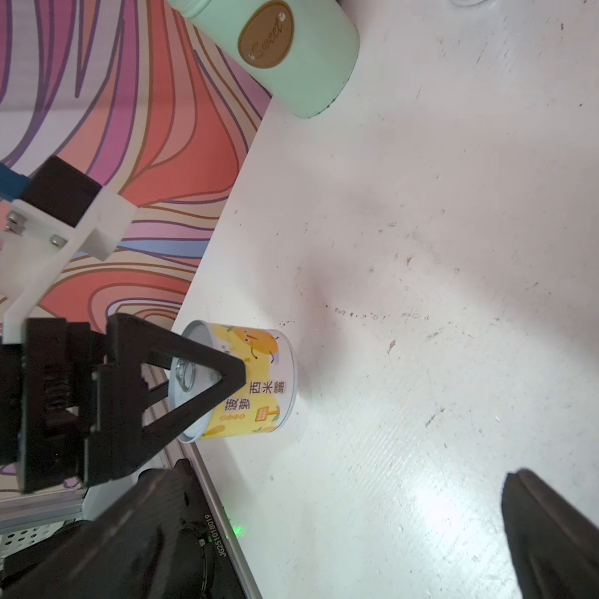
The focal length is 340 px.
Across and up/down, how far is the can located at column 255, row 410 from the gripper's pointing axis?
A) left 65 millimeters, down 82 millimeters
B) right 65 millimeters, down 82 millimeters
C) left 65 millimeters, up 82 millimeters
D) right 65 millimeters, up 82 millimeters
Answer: A)
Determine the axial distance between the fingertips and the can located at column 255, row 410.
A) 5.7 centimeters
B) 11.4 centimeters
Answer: B)
